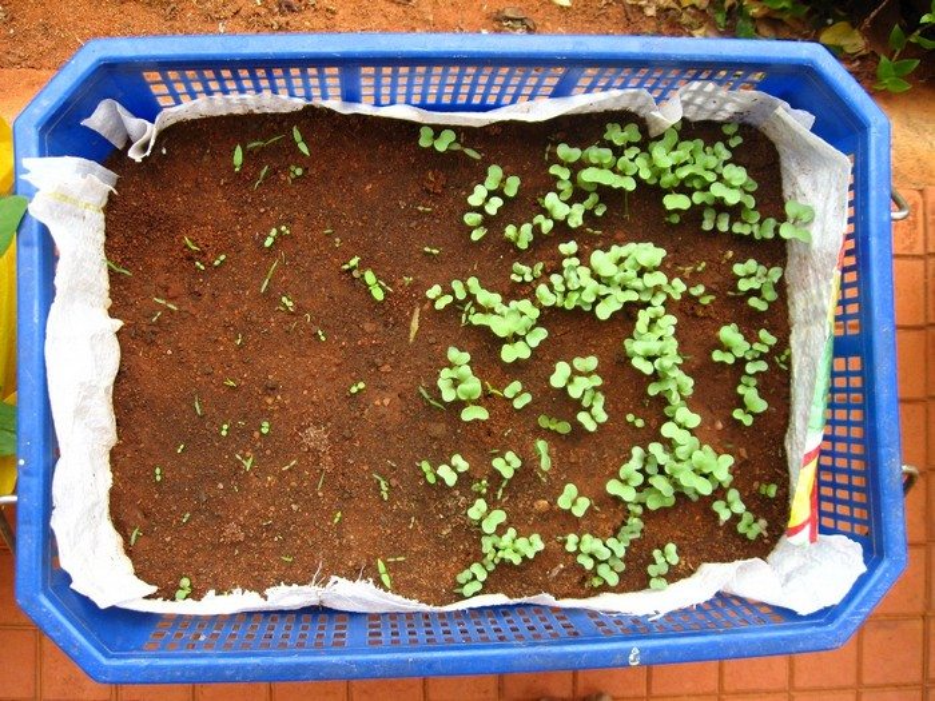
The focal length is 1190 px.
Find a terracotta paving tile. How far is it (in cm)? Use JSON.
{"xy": [310, 690], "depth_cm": 98.7}
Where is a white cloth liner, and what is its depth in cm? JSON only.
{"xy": [98, 357], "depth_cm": 83.1}
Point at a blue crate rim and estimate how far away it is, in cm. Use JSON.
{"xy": [496, 55], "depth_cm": 77.2}
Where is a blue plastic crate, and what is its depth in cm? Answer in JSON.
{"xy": [469, 88], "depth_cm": 83.6}
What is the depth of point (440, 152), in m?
0.855
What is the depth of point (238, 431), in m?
0.863
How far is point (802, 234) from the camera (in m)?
0.838
